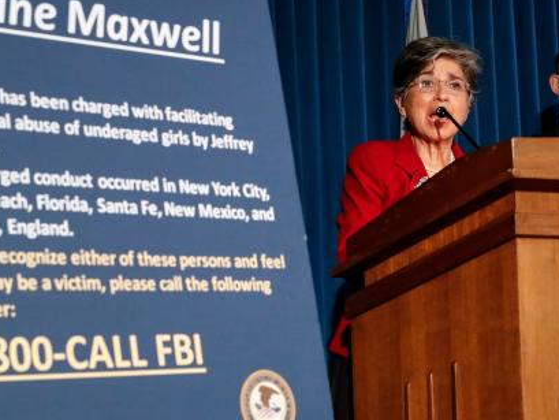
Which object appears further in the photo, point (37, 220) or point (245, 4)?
point (245, 4)

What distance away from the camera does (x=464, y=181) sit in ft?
6.56

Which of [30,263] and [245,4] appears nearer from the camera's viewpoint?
[30,263]

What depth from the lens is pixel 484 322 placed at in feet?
6.31

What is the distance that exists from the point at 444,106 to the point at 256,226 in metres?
1.44

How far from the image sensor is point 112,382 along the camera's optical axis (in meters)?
1.79

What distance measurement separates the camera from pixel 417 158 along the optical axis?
3194mm

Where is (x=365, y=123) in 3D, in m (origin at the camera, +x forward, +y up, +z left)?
(4.94, 0.33, -0.33)

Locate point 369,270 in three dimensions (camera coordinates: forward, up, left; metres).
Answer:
(2.39, -0.11, -0.17)

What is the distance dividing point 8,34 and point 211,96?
34 cm

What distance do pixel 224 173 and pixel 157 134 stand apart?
13cm

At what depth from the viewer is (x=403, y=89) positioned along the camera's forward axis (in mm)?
3445

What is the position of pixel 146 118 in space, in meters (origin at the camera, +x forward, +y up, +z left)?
(1.95, 0.14, 0.20)

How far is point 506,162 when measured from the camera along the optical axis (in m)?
1.88

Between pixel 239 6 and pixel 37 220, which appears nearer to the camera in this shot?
pixel 37 220

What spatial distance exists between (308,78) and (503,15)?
3.42ft

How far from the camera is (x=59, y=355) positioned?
1.75 meters

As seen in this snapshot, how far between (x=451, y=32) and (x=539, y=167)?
11.4ft

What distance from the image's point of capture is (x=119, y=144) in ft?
6.27

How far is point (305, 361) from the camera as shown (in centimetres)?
200

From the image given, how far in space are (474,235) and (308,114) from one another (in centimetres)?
293
